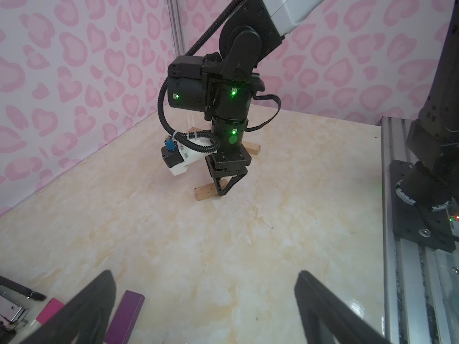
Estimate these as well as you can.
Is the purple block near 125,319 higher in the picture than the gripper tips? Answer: no
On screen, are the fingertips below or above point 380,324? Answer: above
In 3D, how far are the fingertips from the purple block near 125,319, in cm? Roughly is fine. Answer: 25 cm
